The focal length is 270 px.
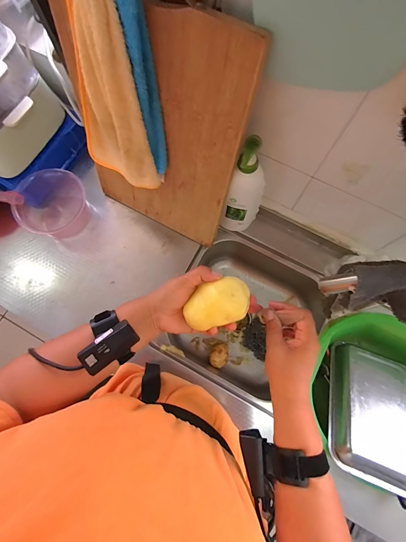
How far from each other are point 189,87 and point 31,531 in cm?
49.0

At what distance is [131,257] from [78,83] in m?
0.369

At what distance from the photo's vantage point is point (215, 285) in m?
0.359

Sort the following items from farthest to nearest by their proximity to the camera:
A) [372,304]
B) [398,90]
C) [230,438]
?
[372,304], [230,438], [398,90]

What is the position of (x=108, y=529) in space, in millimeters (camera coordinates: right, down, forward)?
(-65, 177, 184)

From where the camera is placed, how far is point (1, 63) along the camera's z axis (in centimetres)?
48.5

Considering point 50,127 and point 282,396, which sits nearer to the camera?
point 282,396

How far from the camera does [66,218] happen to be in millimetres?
734

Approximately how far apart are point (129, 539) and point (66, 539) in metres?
0.043

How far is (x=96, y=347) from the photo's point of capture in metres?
0.314

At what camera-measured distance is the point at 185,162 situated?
0.504m

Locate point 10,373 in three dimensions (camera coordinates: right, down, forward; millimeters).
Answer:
(-229, 121, 320)

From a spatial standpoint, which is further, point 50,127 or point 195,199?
point 50,127

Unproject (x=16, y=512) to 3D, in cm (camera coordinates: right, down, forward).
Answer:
(-11.7, 15.1, 17.0)

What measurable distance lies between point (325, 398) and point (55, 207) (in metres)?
0.858

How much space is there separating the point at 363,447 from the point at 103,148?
0.915 meters

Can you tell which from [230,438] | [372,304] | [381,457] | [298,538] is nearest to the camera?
[298,538]

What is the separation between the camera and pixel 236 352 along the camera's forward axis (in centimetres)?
80.9

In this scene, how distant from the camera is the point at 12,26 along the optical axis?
0.581m

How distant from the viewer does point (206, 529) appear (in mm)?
217

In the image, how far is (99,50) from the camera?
0.352 m

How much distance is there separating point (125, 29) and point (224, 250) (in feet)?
1.863
